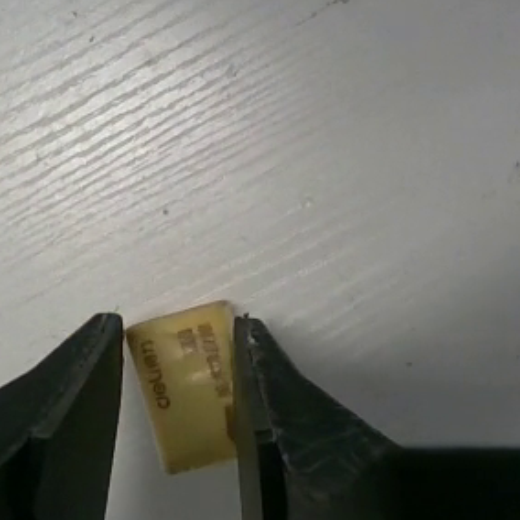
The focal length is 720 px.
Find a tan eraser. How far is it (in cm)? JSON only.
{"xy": [193, 396], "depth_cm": 15.1}
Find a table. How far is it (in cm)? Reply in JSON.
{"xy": [453, 81], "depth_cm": 15.3}
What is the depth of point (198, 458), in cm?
15.3
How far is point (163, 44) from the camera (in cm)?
16.0
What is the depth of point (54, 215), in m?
0.164
